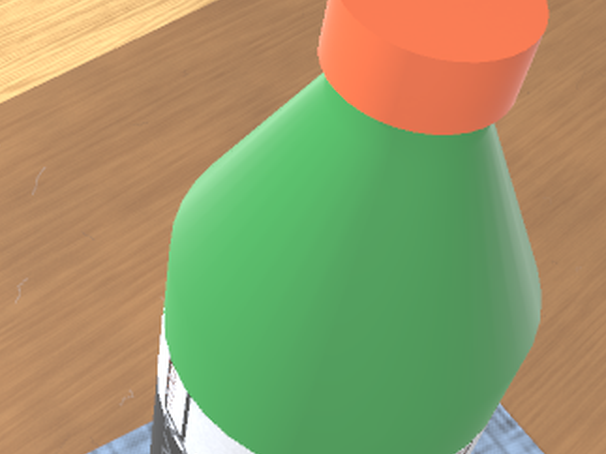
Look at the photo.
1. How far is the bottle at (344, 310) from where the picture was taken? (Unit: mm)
156 mm
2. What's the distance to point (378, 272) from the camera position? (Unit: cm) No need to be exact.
15 cm
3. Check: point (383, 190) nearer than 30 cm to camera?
Yes
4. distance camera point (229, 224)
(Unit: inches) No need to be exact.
7 in
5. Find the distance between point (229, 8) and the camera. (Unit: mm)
448 mm
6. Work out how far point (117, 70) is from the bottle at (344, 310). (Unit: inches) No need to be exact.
11 in
